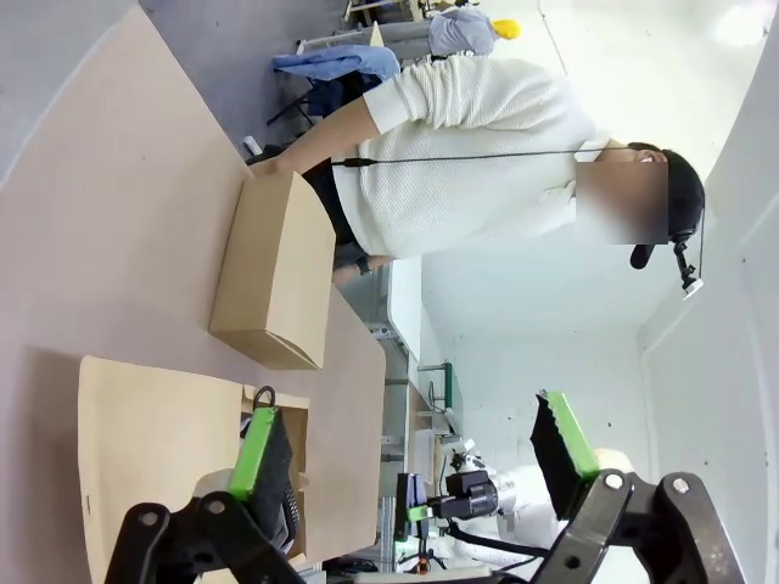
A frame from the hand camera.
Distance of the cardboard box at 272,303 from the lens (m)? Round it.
It's about 0.52 meters away.
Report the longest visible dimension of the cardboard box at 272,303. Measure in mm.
276 millimeters, roughly.
